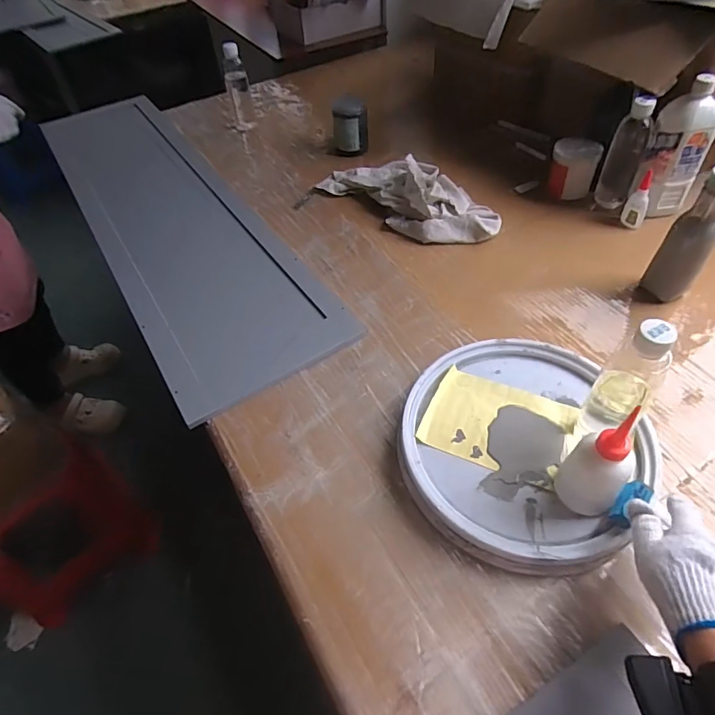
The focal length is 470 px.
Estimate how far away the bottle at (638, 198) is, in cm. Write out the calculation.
Edge pixels: (652, 169), (627, 228)
Actual size ≈ 11.4 cm
Size in pixels = √((652 − 627)² + (228 − 169)²) = 64 px
Distance from the camera = focal length × actual size ÷ size in pixels = 470 × 11.4 ÷ 64 = 83.7 cm
